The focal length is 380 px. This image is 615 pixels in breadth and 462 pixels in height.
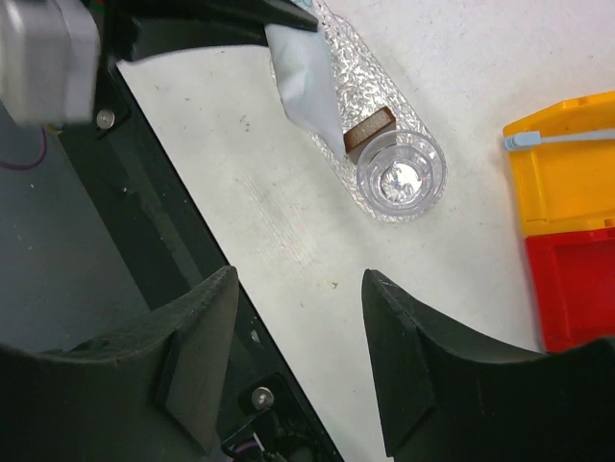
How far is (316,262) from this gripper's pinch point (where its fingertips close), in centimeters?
33.1

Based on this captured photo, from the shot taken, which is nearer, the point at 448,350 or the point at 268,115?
the point at 448,350

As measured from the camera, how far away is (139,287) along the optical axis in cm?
53.5

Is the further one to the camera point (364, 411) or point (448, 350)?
point (364, 411)

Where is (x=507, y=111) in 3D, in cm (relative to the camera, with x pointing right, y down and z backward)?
(23.1, -13.5, -42.8)

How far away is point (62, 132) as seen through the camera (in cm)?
56.4

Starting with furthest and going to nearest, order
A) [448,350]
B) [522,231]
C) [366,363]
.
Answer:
[366,363]
[522,231]
[448,350]

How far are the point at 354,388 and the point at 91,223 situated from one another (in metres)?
0.437

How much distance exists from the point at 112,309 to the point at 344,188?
376 millimetres

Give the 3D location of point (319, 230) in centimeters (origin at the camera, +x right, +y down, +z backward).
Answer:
(1.8, 0.1, -47.8)

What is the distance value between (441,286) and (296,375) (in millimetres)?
214

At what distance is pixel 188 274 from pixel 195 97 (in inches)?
9.54

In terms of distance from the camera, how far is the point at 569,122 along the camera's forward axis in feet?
1.204

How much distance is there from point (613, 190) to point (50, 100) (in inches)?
19.69

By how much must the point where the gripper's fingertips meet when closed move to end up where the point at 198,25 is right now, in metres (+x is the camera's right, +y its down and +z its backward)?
(-0.051, -0.122, -0.041)

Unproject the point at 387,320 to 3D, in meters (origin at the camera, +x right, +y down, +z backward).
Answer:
(0.022, 0.025, -0.103)

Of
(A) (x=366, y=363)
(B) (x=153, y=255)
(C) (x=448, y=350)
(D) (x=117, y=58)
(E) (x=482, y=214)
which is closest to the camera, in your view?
(C) (x=448, y=350)

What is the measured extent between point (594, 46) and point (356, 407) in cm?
49.2

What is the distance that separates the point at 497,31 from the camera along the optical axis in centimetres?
43.0

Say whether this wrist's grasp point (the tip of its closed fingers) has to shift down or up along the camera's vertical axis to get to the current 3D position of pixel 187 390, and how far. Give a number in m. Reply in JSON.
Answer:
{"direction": "down", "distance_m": 0.018}

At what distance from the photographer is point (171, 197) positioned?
0.524 m

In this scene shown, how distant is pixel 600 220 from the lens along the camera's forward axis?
0.339m

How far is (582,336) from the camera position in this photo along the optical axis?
381 millimetres

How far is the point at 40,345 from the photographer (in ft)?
1.894

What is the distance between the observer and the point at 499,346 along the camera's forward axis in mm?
74

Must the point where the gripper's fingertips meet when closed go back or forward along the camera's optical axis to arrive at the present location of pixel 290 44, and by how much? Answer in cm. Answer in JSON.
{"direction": "forward", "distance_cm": 5.6}

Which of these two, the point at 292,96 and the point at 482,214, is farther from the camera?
the point at 482,214
